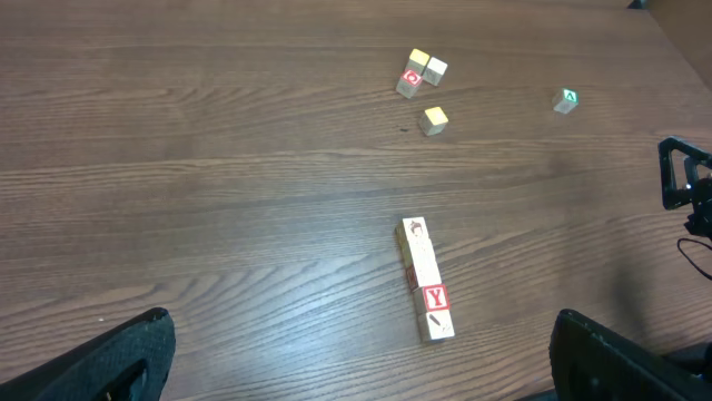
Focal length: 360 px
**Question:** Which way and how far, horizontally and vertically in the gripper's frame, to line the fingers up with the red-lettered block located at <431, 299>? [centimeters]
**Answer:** 8.7 cm to the right / 22.1 cm down

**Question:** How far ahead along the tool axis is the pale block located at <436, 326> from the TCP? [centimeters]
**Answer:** 24.1 cm

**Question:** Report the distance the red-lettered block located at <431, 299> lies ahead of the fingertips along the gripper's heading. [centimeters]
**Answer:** 26.5 cm

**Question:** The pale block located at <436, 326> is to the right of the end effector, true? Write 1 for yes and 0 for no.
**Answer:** 1

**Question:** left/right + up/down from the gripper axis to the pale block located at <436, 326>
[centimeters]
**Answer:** 9.1 cm to the right / 24.2 cm down

